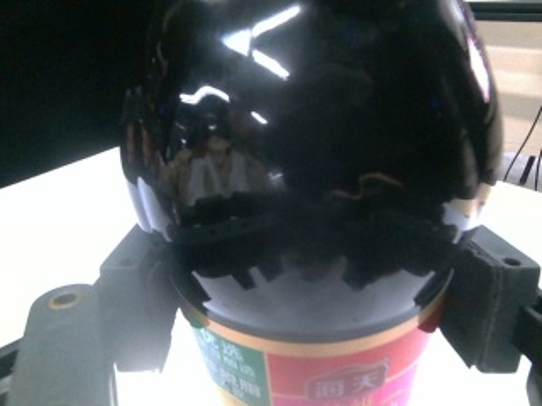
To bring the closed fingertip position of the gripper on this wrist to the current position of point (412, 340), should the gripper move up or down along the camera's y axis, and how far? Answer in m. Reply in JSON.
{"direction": "down", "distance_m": 0.020}

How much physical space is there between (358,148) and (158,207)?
3.6 centimetres

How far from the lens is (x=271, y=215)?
0.055 m

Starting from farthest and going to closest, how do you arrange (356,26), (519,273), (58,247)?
(58,247), (519,273), (356,26)

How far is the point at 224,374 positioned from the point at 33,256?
0.894 feet

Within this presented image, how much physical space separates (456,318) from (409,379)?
0.018 m

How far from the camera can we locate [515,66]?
1.125 meters

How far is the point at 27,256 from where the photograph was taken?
289mm

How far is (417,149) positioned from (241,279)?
1.37 inches

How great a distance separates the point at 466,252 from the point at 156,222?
0.216 ft

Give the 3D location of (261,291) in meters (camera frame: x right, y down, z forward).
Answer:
(-0.002, 0.015, 0.063)

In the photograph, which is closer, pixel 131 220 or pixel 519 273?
pixel 519 273

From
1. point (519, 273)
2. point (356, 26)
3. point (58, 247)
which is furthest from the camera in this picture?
point (58, 247)

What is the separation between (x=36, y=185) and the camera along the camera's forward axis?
0.392 m

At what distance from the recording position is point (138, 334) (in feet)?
0.249

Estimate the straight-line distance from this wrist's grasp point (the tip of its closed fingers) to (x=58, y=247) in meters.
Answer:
0.257

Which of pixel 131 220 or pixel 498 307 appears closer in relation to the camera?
pixel 498 307

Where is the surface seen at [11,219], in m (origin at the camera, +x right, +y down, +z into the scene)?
(-0.243, 0.015, 0.338)

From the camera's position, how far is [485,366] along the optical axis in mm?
78

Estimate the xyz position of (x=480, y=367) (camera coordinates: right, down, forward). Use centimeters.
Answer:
(4.5, 3.5, 7.8)

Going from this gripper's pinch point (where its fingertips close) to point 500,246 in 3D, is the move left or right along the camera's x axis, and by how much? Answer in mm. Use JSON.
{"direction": "right", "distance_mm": 43}

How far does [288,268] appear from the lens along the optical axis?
0.059 metres

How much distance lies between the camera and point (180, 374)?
193mm

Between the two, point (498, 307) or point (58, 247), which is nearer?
point (498, 307)

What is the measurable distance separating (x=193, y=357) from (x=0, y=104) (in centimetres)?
42.5

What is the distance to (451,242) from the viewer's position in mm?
65

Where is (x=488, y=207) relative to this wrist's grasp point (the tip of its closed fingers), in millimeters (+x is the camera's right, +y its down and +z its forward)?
(185, -5, 214)
